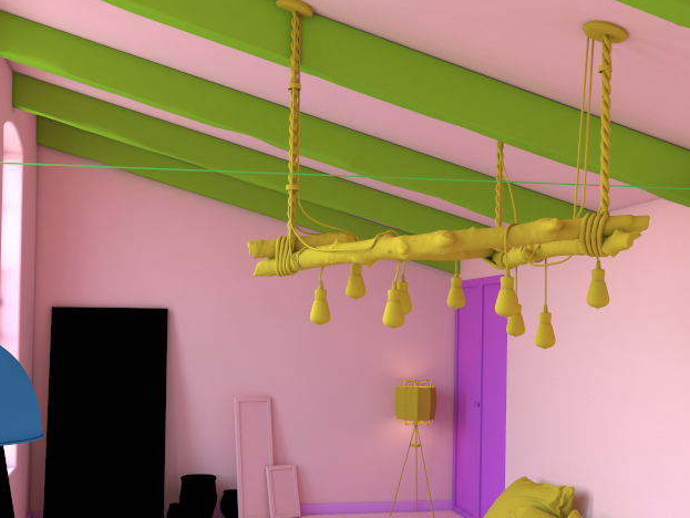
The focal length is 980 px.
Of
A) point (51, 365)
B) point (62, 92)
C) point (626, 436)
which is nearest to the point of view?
point (626, 436)

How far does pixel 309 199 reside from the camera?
29.3 ft

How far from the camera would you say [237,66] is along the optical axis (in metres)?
6.41

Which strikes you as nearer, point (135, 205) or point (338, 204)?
point (338, 204)

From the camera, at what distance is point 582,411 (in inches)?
300

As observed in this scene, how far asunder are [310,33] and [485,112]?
3.26 feet

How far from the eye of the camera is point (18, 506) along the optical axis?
361 inches

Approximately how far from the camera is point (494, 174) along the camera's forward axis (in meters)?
7.21

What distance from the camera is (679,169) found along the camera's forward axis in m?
5.39

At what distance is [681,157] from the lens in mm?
5396

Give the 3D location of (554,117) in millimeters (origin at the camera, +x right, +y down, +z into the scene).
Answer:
(1124, -756, 5267)

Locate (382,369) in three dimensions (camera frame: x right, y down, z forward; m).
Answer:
(0.42, 1.22, 10.81)

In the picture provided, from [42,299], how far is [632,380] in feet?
20.2

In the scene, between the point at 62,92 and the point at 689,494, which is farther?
the point at 62,92

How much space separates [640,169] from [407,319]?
5755mm

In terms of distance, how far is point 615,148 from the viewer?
17.5ft

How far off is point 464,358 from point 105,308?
3837 mm

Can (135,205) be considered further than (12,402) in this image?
Yes

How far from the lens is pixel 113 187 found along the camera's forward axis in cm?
1041

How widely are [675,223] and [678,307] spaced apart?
56 centimetres

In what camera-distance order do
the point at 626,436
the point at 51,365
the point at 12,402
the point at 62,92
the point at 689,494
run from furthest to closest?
the point at 51,365 > the point at 62,92 > the point at 626,436 > the point at 689,494 > the point at 12,402

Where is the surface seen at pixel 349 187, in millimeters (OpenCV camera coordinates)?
(44, -643, 8961)

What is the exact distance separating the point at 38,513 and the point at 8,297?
240cm
